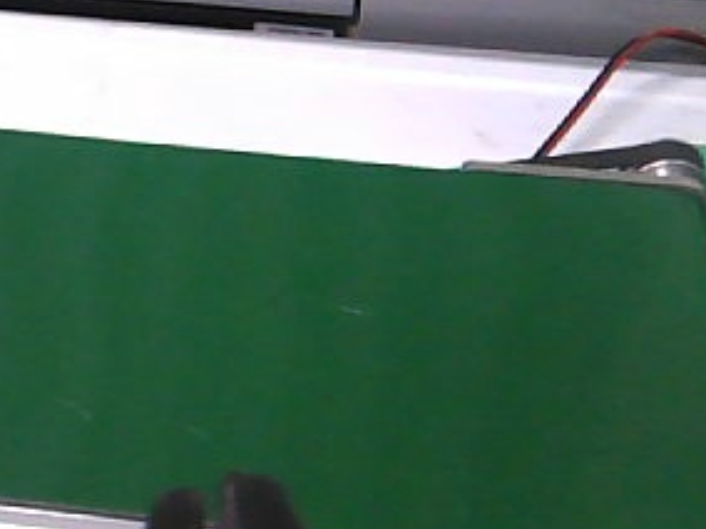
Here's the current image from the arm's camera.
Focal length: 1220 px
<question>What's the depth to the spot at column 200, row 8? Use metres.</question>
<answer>0.579 m</answer>
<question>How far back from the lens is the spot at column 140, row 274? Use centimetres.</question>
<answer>35.3 cm</answer>
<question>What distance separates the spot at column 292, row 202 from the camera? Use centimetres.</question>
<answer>38.2 cm</answer>
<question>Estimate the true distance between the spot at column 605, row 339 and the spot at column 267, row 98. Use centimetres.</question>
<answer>23.4 cm</answer>
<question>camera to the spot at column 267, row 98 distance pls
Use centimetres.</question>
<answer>53.7 cm</answer>
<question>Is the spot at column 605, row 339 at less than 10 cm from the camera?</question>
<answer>No</answer>
